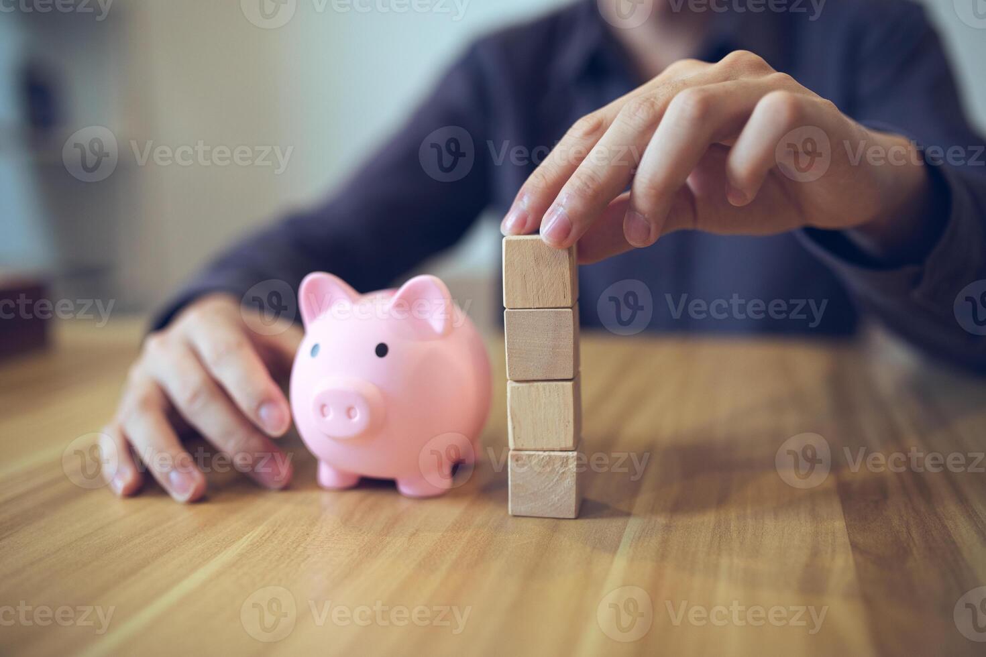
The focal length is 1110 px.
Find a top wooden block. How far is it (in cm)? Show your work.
Position in the image: (538, 274)
Edge pixels: (503, 255), (578, 296)
Span in the image = sqrt((578 - 503)^2 + (296 - 255)^2) = 85 px
Actual span: about 3.5 cm
Distance from the camera = focal length * actual span / span in the image = 1110 * 3.5 / 85 = 45.7 cm
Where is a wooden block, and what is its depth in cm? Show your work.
Position in the image: (543, 415)
Edge pixels: (507, 415), (581, 413)
Span in the image = sqrt((581 - 507)^2 + (415 - 413)^2) = 74 px
Actual span: about 3.1 cm
Distance from the camera = focal length * actual span / span in the image = 1110 * 3.1 / 74 = 46.5 cm
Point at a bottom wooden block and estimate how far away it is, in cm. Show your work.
Position in the image: (545, 484)
Edge pixels: (509, 476), (581, 489)
Span in the image = sqrt((581 - 509)^2 + (489 - 476)^2) = 73 px
Actual span: about 3.1 cm
Distance from the camera = focal length * actual span / span in the image = 1110 * 3.1 / 73 = 47.1 cm
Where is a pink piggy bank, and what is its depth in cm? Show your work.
Position in the image: (388, 384)
Edge pixels: (331, 274), (433, 495)
Span in the image = sqrt((433 - 331)^2 + (495 - 274)^2) = 243 px
Actual span: about 10.6 cm
Distance from the camera = focal length * actual span / span in the image = 1110 * 10.6 / 243 = 48.4 cm
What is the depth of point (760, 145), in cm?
45.4
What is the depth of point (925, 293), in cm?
57.3
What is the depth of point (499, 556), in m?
0.436
